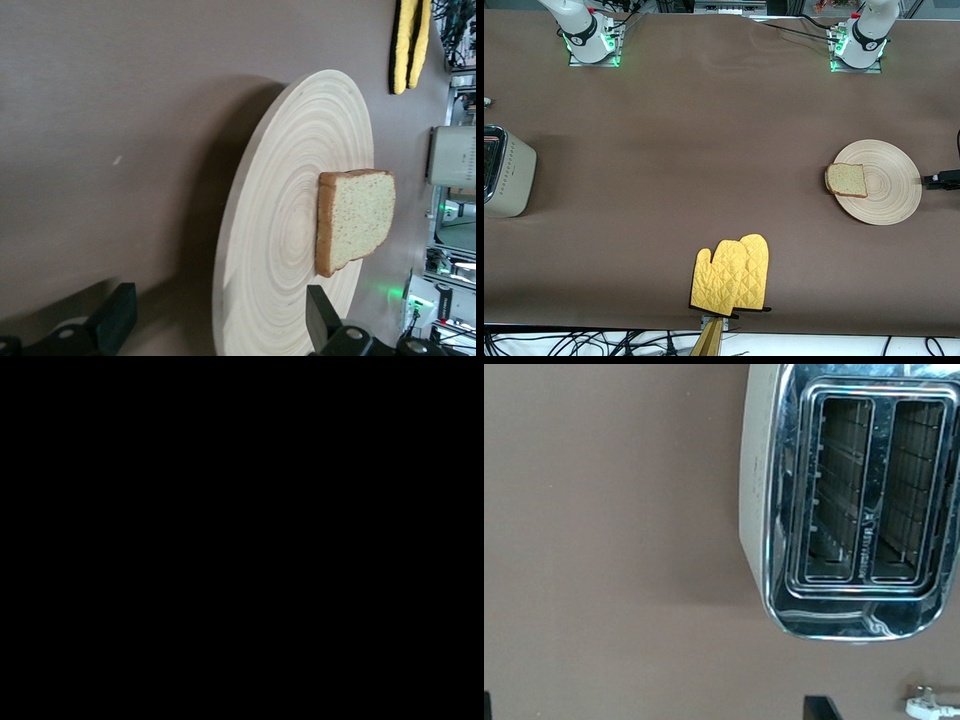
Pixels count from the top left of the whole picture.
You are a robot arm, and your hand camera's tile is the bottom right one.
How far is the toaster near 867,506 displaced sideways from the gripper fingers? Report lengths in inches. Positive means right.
+5.8
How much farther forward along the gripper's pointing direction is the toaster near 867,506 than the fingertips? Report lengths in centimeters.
23.1
